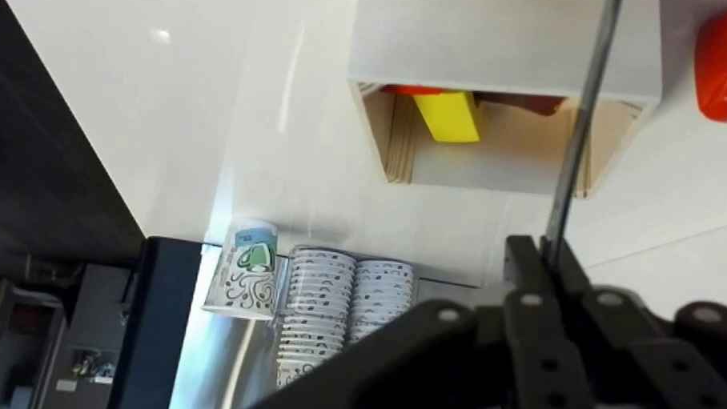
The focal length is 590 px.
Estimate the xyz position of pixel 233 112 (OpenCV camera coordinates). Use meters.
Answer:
(-0.098, -0.070, 0.464)

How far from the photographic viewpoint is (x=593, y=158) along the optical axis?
340mm

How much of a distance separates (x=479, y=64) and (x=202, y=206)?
55.8cm

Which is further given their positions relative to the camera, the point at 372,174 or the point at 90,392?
the point at 90,392

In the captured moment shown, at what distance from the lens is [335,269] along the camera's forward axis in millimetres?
875

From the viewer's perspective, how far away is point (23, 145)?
333.2cm

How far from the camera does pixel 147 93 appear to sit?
45.3 cm

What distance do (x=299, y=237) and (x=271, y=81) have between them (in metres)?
0.452

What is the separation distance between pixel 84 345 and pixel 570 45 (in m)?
6.839

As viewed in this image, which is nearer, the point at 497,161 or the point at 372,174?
the point at 497,161

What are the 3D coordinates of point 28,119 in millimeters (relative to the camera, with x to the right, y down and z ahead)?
(-1578, -403, 2986)

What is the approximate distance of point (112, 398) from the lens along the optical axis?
34.99 inches

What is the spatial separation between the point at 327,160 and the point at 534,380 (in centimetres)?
45.2

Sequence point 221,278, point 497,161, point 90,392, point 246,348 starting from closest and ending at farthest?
point 497,161
point 221,278
point 246,348
point 90,392

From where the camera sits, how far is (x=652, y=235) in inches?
24.34

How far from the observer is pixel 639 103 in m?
0.241

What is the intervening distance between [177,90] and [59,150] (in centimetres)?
326.5

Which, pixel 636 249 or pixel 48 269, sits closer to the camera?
pixel 636 249

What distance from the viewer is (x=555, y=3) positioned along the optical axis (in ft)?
0.845

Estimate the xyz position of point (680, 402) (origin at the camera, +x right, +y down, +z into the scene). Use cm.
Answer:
(4.7, 3.0, 8.4)

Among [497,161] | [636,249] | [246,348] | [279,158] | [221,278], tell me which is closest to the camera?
[497,161]

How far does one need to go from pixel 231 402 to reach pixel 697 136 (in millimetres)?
759

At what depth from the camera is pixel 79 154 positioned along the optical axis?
3360 millimetres
